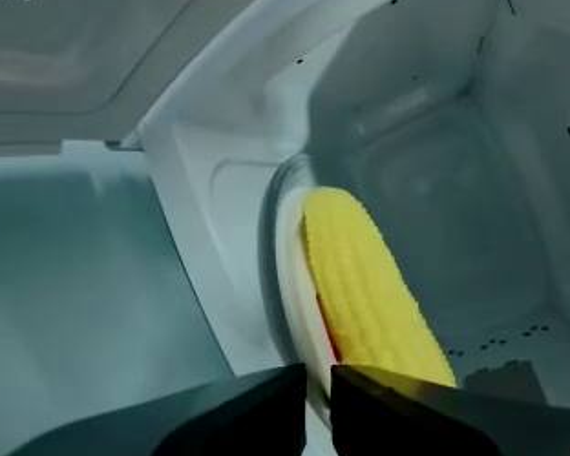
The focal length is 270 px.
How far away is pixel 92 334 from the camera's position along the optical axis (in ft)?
0.326

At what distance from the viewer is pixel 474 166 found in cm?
24.5

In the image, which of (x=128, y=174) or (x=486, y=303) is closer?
(x=128, y=174)

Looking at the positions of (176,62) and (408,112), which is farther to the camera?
(408,112)

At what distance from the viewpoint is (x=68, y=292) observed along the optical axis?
9.8cm

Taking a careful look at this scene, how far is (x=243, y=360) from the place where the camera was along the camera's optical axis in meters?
0.118

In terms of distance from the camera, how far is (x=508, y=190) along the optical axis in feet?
0.762

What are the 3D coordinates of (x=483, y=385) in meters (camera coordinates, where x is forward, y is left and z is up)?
(0.199, -0.185, -0.151)

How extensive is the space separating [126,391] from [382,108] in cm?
28.0

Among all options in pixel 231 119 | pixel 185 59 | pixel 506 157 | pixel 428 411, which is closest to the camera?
pixel 428 411

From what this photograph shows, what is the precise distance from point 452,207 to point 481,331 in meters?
0.151

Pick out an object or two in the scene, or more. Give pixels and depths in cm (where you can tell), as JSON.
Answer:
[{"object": "white plate", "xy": [285, 256]}, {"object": "microwave", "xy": [468, 194], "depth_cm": 25.1}]

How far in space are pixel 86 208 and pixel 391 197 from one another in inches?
10.48

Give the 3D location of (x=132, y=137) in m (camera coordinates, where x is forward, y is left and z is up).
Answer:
(0.135, 0.081, 0.047)

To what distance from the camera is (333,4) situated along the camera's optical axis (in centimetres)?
9.9

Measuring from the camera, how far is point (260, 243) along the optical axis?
0.142m

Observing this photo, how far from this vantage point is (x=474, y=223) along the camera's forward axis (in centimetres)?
25.2

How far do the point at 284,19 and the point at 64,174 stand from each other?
119 millimetres
